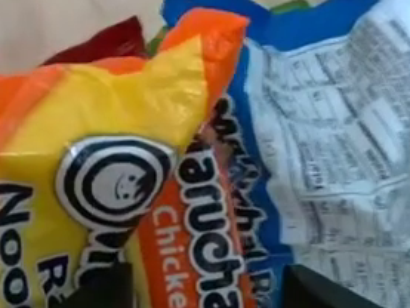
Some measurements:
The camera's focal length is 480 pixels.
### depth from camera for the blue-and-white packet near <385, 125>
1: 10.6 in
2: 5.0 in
2

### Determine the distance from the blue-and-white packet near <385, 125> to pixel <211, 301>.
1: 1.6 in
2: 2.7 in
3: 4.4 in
2

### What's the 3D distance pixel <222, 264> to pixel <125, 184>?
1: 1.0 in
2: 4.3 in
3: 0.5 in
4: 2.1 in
1

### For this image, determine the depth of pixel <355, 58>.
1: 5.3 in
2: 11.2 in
1

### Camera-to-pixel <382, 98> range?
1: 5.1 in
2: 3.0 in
1

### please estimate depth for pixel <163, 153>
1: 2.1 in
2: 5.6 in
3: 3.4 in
3

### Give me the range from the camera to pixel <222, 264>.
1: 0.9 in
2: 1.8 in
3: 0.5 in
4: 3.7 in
4

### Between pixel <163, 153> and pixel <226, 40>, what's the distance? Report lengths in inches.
1.0 in

